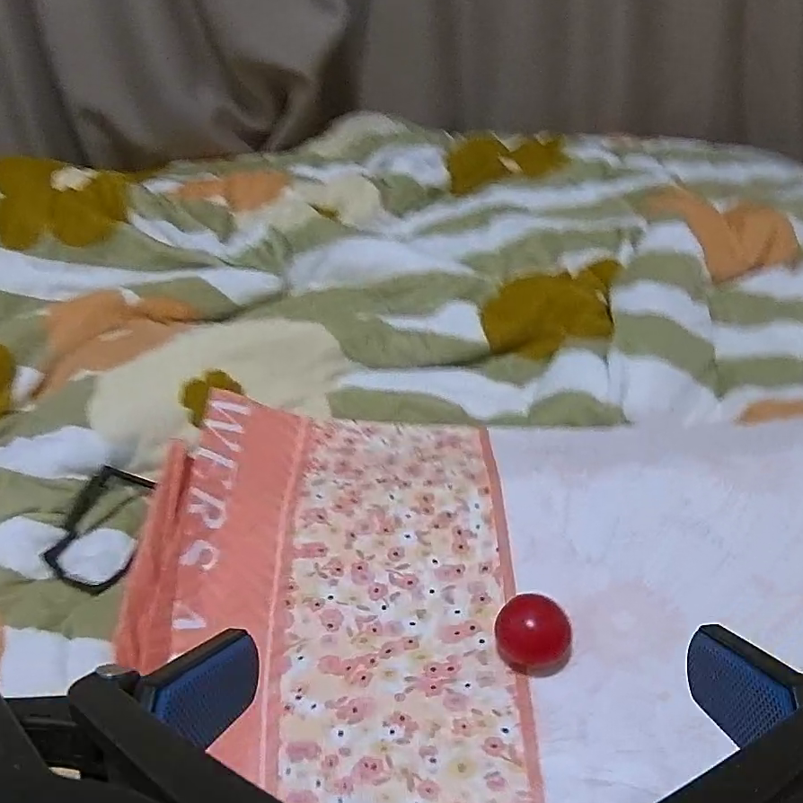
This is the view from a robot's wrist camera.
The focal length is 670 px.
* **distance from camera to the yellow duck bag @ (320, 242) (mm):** Not in this picture
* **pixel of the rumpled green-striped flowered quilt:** (382, 286)
